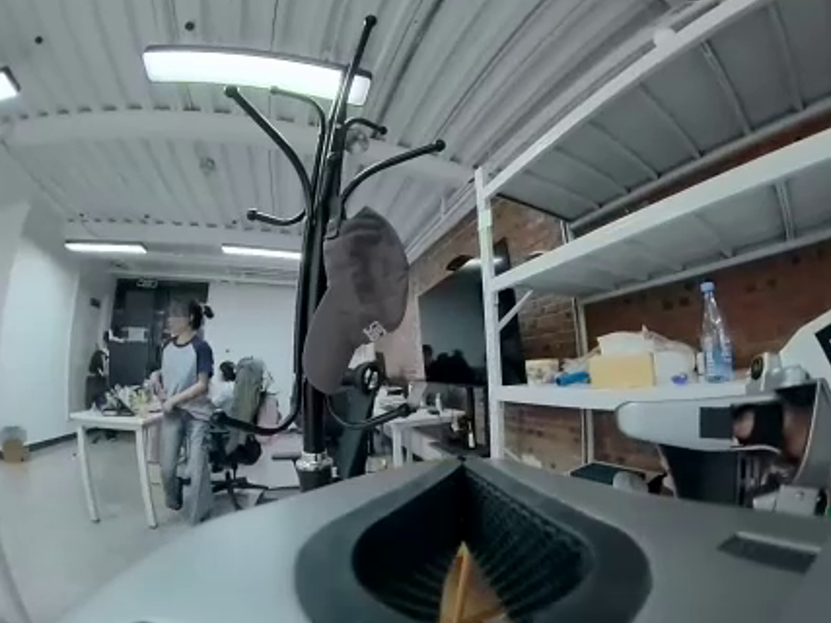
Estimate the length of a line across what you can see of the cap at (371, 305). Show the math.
Actual size ≈ 11.8 cm
Endpoints: (321, 296), (405, 312)
Size in pixels = sqrt((405 - 321)^2 + (312 - 296)^2) = 86 px
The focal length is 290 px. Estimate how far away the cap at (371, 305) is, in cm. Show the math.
Depth = focal length * actual size / size in pixels = 290 * 11.8 / 86 = 39.8 cm
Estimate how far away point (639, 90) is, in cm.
66.2
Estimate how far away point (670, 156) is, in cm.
95.4
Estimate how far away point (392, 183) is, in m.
2.751
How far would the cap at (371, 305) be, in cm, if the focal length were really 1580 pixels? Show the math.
Depth = focal length * actual size / size in pixels = 1580 * 11.8 / 86 = 216.8 cm
